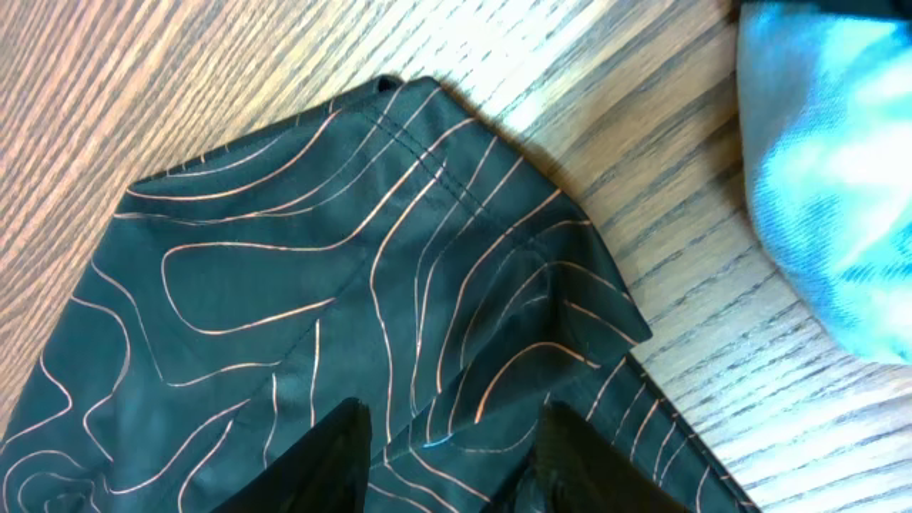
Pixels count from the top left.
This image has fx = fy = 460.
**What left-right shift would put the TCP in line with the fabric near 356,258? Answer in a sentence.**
The sideways correction needed to align the end effector with the fabric near 356,258 is 31 millimetres to the left.

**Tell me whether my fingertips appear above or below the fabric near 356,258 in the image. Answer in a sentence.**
The fingertips appear below the fabric near 356,258 in the image.

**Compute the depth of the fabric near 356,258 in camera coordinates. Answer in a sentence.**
The fabric near 356,258 appears at a camera distance of 150 millimetres.

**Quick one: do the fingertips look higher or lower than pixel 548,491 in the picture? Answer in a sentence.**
The fingertips are higher in the picture.

